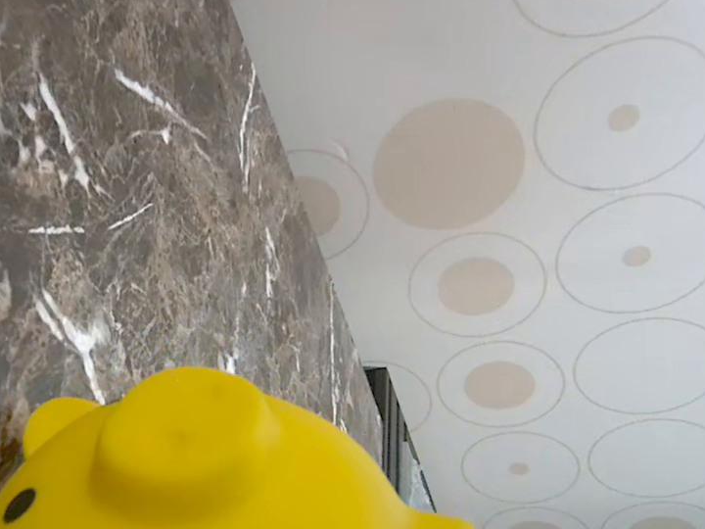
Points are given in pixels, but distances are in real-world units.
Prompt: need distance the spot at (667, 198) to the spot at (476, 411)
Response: 0.244 m

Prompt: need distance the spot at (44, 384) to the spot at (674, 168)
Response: 0.500 m

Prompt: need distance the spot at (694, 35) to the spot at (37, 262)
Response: 0.460 m

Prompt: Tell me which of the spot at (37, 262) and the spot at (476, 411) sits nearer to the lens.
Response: the spot at (37, 262)

